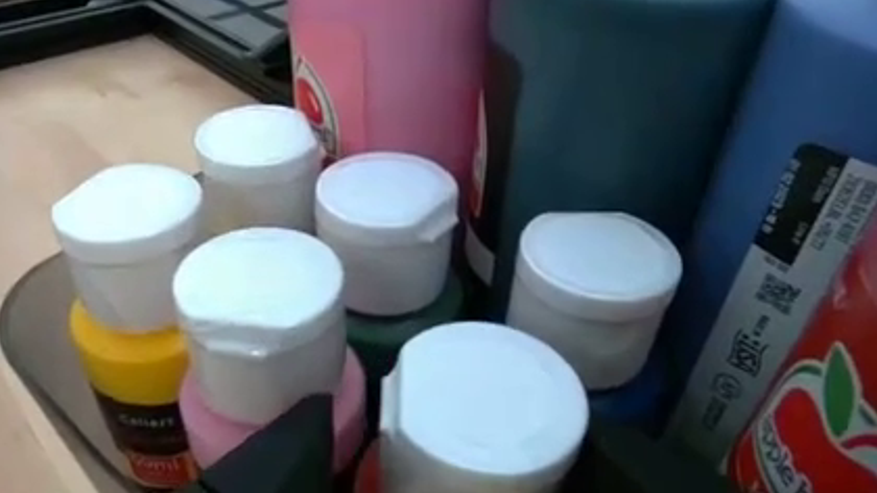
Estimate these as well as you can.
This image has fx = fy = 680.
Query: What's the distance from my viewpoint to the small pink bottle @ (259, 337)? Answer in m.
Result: I'd estimate 0.095 m.
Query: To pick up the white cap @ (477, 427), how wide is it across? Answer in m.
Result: That'd be about 0.027 m.
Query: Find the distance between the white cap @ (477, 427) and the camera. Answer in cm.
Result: Close to 8.9 cm.
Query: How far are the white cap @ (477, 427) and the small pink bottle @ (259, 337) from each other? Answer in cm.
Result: My estimate is 3.2 cm.
